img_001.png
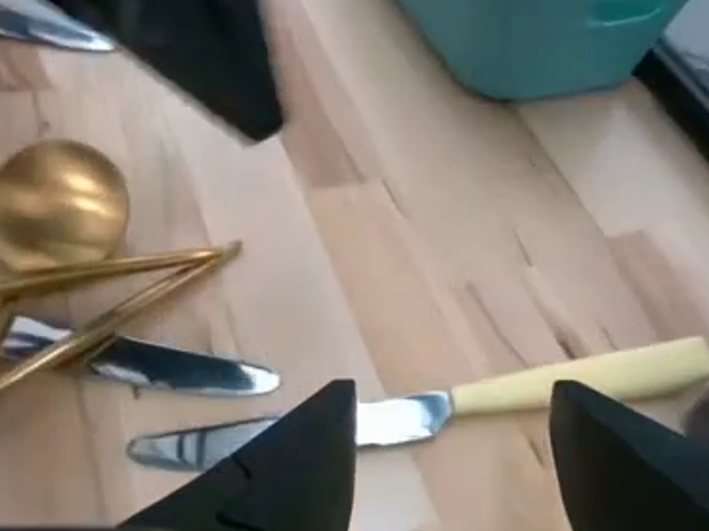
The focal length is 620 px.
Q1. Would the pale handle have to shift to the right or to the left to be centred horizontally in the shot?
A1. Left

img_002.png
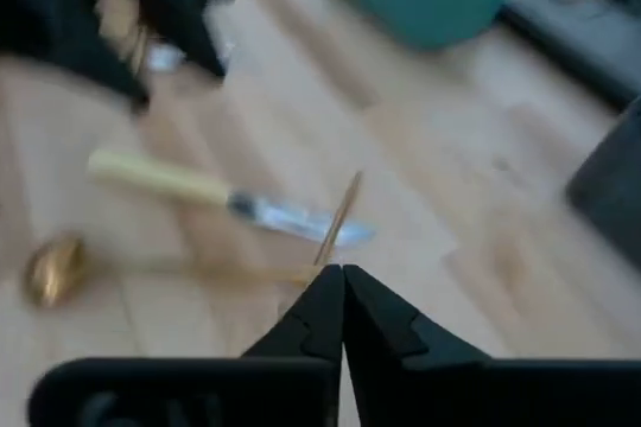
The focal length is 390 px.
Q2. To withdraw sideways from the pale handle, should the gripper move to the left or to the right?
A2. Right

